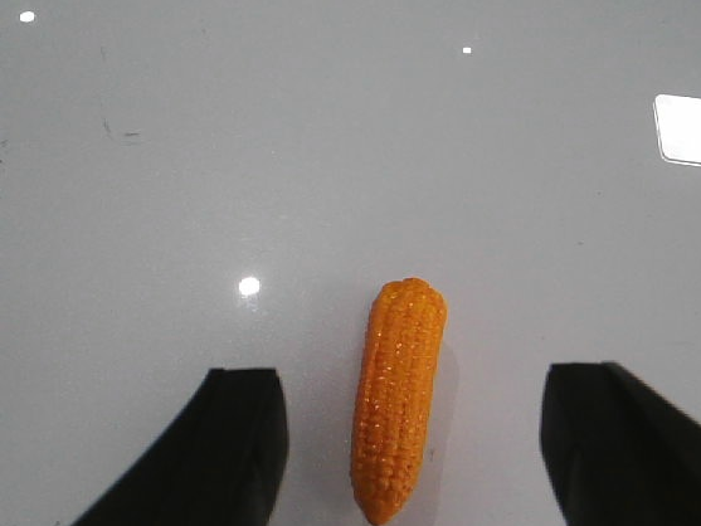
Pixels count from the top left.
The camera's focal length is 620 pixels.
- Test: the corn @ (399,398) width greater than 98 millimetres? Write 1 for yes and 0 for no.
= 0
